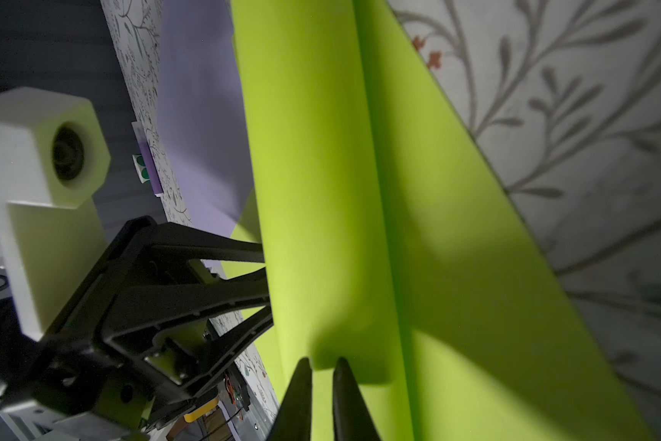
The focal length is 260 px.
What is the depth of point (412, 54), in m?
0.070
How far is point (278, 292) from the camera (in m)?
0.097
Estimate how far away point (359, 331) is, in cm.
8.7
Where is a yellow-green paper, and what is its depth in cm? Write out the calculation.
Location: (413, 283)
Edge pixels: (276, 333), (504, 194)
Span in the image = sqrt((504 - 276)**2 + (333 - 194)**2) = 267 px
Real span ~ 8.6 cm
Depth = focal length * real span / span in the image = 260 * 8.6 / 267 = 8.4 cm
